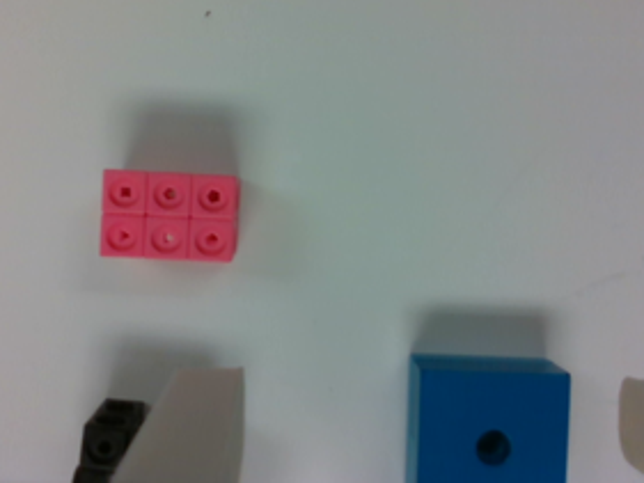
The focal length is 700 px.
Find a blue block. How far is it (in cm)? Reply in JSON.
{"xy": [489, 417], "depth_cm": 31.3}
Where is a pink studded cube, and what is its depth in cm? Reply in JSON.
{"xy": [166, 234], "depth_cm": 31.4}
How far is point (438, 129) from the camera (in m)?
0.343
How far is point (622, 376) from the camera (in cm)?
34.5
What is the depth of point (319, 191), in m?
0.344
